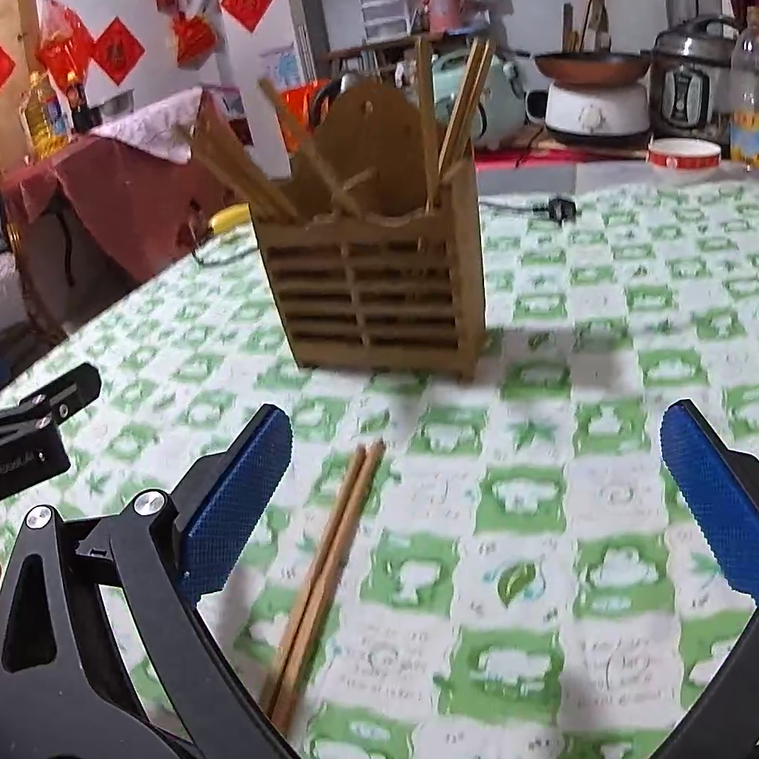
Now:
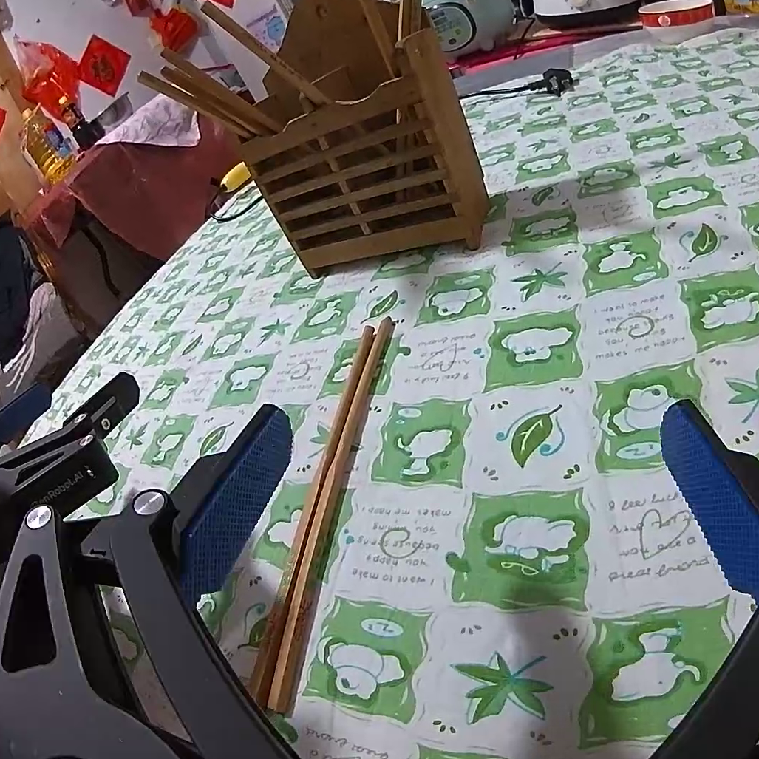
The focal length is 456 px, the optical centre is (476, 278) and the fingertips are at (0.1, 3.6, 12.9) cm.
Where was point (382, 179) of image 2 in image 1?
[393, 299]
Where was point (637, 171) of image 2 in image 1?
[631, 333]
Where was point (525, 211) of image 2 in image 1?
[521, 354]
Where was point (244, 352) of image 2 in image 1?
[223, 429]
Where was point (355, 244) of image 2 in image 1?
[351, 350]
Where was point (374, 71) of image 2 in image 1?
[402, 183]
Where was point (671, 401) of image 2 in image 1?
[641, 567]
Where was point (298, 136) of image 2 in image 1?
[320, 236]
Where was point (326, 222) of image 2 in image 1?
[326, 323]
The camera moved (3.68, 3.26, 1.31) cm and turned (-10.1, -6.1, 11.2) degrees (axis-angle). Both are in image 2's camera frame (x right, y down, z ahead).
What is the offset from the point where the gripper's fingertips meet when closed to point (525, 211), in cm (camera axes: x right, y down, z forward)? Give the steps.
Same point in image 1: (521, 354)
Lens distortion: small
With the camera's turn undone = (521, 354) rotated by (10.1, 6.1, -11.2) degrees = (576, 259)
Parallax in x = 576 - 525 = 51 px
Pixels from centre = 576 - 476 = 100 px
Depth = (focal length × move right - pixels from centre × move ahead) / parallax = (456 × 3.68 - 100 × 1.31) / 51 = (1678.08 - 131) / 51 = 1547.08 / 51 = 30.3 cm
Right of the camera = (x - centre x) × depth / focal length = (525 - 476) × 30.3 / 456 = 3.3 cm
Down from the camera = (y - centre y) × depth / focal length = (211 - 278) × 30.3 / 456 = -4.5 cm
From the fingertips = (right, down, depth) - fingertips = (3.3, -4.5, 30.3) - (0.1, 3.6, 12.9) = (3.2, -8.1, 17.4) cm
If I closed now, would that point be between the fingertips? no
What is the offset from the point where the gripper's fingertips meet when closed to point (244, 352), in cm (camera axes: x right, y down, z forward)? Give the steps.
Same point in image 1: (223, 429)
Lens distortion: too large to triangulate
Depth ≈ 28.7 cm
Right of the camera ≈ -16.3 cm
Down from the camera ≈ 5.2 cm
From the fingertips = (right, down, depth) - fingertips = (-16.3, 5.2, 28.7) - (0.1, 3.6, 12.9) = (-16.4, 1.6, 15.8) cm
If I closed now, would that point be between the fingertips? no
